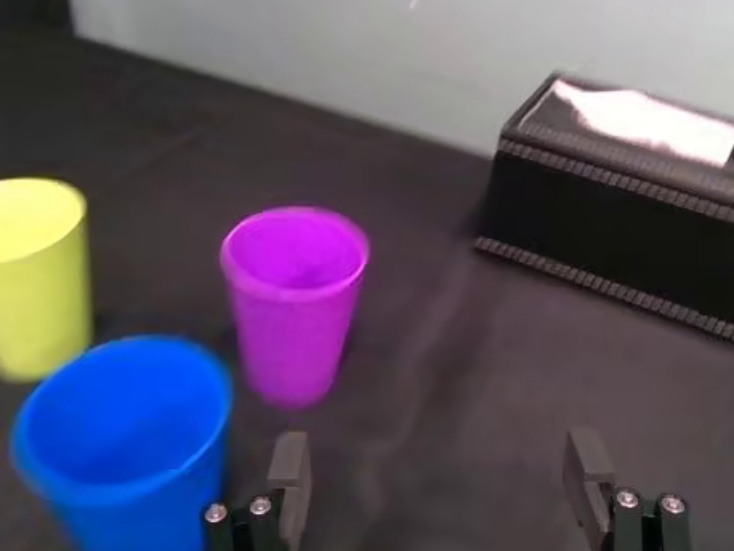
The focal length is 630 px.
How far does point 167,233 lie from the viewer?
429 mm

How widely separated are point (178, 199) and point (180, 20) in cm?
63.3

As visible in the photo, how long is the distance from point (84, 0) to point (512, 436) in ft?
3.44

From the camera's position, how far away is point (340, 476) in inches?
11.52

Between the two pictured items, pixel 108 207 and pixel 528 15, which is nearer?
pixel 108 207

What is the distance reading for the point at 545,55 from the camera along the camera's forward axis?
2.452 feet

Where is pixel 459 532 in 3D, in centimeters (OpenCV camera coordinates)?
(4.0, 11.1, 27.5)

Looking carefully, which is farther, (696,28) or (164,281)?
(696,28)

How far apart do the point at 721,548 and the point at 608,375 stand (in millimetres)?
105

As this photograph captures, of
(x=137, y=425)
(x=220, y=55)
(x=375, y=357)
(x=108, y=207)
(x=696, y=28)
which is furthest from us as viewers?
(x=220, y=55)

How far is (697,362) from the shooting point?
1.215ft

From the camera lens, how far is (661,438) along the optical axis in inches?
12.73

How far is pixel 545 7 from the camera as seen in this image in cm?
71.6

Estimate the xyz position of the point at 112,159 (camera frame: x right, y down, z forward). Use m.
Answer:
(-0.198, -0.091, 0.499)

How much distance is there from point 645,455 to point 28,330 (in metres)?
0.30

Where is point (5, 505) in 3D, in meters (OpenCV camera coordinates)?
(-0.149, 0.095, 0.271)

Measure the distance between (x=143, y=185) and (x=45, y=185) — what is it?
0.16 m

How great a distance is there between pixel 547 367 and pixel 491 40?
0.54 meters

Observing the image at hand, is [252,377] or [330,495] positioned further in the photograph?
[252,377]

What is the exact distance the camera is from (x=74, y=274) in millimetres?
300

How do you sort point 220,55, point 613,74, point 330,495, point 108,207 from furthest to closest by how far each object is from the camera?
point 220,55 → point 613,74 → point 108,207 → point 330,495

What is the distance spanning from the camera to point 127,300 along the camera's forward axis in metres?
0.37

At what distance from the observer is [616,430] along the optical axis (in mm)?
326
